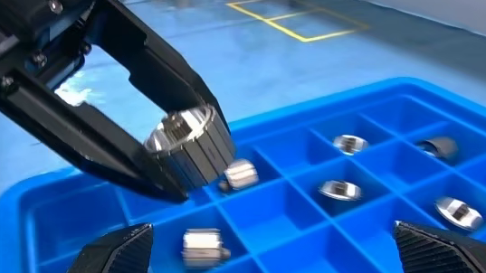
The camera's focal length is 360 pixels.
Prompt: Does the small shiny ribbed metal roller near [193, 144] fit in 1 cm of space side to side?
Response: no

Prompt: What's the distance to the small shiny ribbed metal roller near [193, 144] from the camera position? Tell me briefly.
Response: About 13.8 cm.

